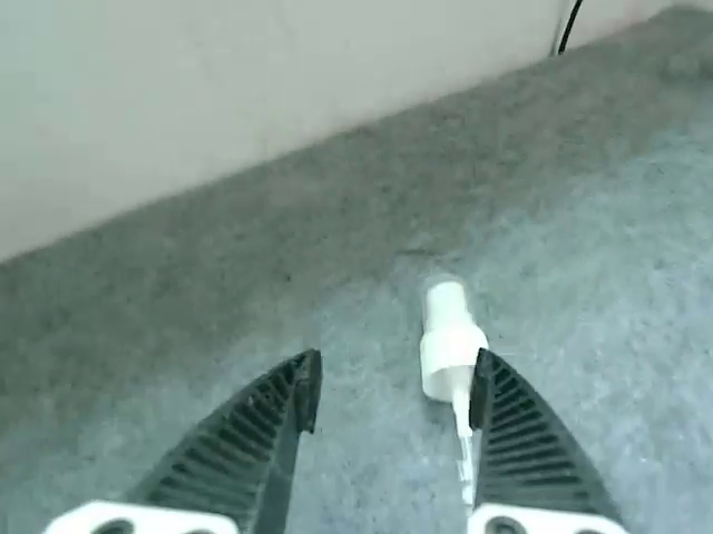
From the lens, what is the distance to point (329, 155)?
277 mm

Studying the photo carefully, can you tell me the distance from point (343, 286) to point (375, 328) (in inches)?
1.06

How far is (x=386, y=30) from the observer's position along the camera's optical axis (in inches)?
10.47

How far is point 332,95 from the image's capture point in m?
0.274

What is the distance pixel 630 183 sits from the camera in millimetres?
229

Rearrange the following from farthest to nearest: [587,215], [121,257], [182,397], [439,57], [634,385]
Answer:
1. [439,57]
2. [121,257]
3. [587,215]
4. [182,397]
5. [634,385]

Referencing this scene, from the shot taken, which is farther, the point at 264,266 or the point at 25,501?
the point at 264,266

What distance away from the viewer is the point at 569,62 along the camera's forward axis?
0.993ft

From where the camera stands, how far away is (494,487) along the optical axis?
8.3 centimetres

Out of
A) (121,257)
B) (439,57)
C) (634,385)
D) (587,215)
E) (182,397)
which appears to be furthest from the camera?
(439,57)

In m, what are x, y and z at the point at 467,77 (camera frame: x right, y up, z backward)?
(0.060, 0.118, -0.311)

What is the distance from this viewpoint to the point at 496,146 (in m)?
0.261

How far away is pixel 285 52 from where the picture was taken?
24.8 centimetres

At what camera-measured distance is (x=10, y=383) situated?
0.207 m

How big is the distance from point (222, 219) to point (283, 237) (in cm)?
3.8

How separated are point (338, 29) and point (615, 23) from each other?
0.197m

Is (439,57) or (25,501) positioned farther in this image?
(439,57)

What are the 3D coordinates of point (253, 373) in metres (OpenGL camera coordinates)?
(-0.045, -0.041, -0.192)

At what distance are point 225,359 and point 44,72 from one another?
0.456ft

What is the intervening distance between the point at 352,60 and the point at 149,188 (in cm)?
12.5

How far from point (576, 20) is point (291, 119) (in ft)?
0.649

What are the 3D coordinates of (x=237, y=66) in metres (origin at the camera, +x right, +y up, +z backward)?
(-0.063, 0.096, -0.241)

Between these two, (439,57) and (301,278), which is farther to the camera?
(439,57)
